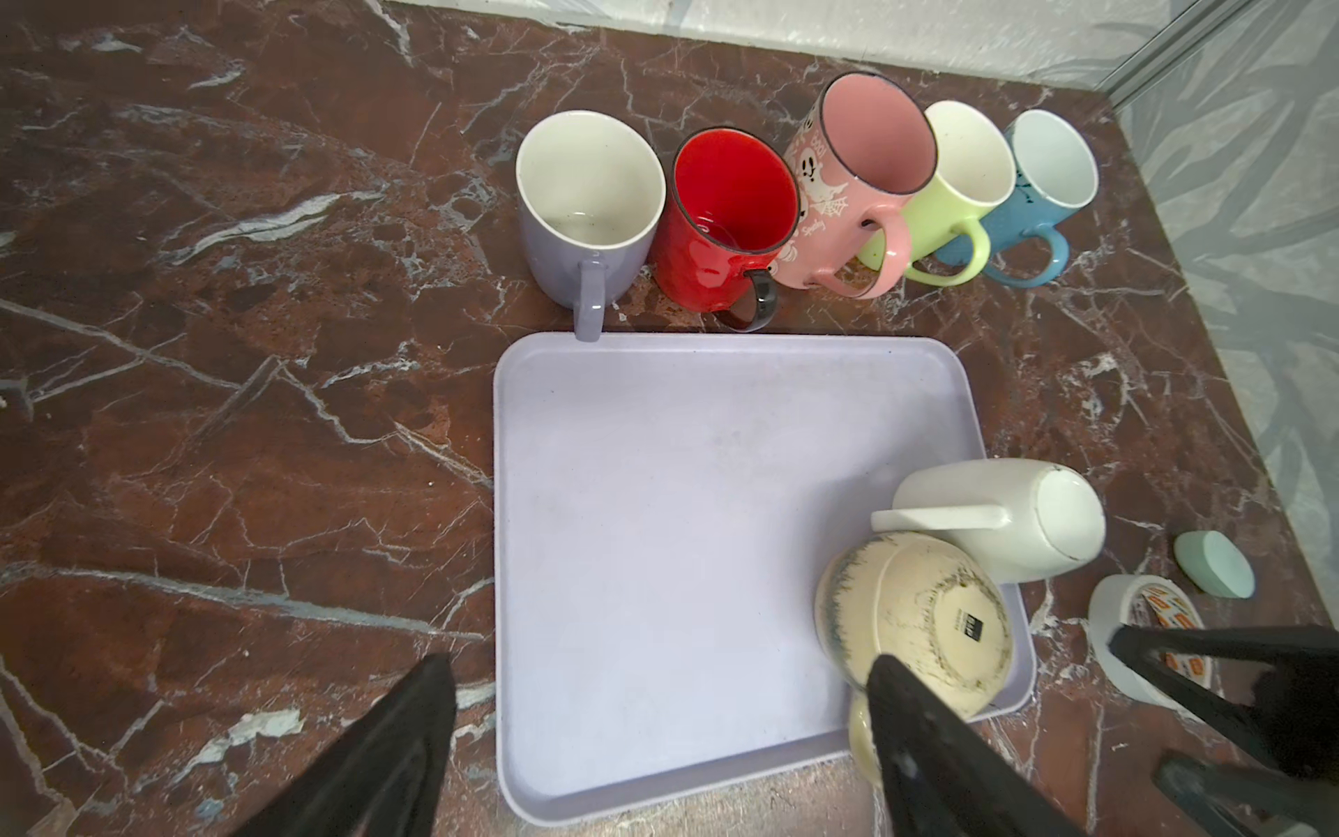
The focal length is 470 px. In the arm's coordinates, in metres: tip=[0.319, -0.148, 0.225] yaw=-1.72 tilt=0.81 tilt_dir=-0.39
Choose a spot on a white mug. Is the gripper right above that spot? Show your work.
White mug: at (1015, 513)
Going straight down, the gripper lands at: (578, 615)
Error right in the picture ≈ 0.244 m
Error up in the picture ≈ 0.052 m
Picture right, in the arm's axes = (cos(yaw), sin(yaw)) = (cos(-1.72), sin(-1.72)) = (-0.149, -0.989)
Picture up, in the arm's axes = (-sin(yaw), cos(yaw)) = (0.989, -0.149)
Move = error right × picture right + error up × picture up = 0.244 × (-0.149, -0.989) + 0.052 × (0.989, -0.149) = (0.015, -0.249) m
Goal = tip + move = (0.319, -0.148) + (0.015, -0.249) = (0.334, -0.397) m
Distance to move = √(0.015² + (-0.249)²) = 0.249 m
Lined up (within 0.02 m)? 0.249 ≥ 0.02, so no
